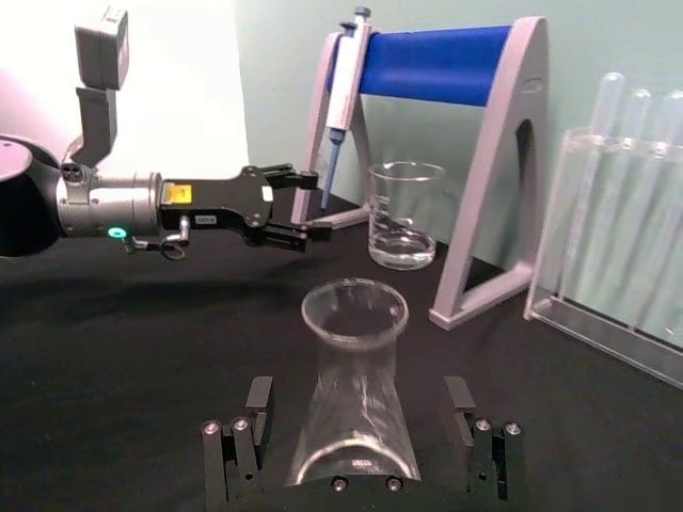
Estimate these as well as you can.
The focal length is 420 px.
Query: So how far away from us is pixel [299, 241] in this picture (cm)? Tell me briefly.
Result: About 36.2 centimetres.
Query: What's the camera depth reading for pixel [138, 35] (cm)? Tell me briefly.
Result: Its depth is about 89.9 centimetres.
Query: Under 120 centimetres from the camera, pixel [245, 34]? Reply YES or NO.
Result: YES
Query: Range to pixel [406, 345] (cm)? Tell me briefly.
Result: Estimated at 39.1 centimetres.
